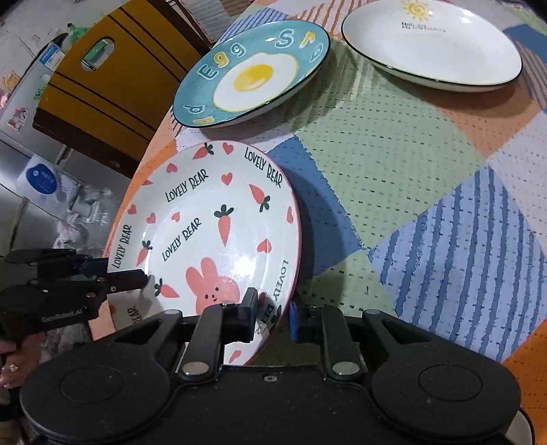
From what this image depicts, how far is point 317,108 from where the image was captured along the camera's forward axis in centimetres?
21.4

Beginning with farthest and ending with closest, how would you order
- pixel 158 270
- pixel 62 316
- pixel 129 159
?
pixel 129 159
pixel 158 270
pixel 62 316

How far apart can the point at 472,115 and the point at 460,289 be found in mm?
149

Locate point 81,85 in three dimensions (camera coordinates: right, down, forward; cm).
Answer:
(-38.0, -31.1, 34.2)

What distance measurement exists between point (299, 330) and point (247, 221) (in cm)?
11.7

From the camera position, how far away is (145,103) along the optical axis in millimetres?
467

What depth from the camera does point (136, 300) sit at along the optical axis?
218mm

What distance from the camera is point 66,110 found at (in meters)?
0.330

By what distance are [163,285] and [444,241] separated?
22.9cm

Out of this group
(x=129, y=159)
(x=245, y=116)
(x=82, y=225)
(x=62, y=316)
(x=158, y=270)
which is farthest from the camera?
(x=82, y=225)

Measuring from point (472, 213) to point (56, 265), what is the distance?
354 millimetres

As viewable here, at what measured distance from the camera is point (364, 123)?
189 millimetres

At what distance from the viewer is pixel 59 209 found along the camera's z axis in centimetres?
105.4

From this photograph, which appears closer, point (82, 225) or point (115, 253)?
point (115, 253)

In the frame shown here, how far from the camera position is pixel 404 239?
0.498 feet

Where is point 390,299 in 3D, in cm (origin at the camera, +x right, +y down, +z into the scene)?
(7.6, 3.8, 14.5)

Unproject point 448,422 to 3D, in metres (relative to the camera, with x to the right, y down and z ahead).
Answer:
(0.036, 0.037, 0.031)

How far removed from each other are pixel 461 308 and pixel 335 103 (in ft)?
0.647

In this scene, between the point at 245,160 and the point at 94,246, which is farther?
the point at 94,246

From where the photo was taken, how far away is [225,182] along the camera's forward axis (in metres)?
0.214

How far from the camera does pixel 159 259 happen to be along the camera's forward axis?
9.04 inches

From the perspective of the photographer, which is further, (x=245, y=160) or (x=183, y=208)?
(x=183, y=208)

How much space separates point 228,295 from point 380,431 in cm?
16.0
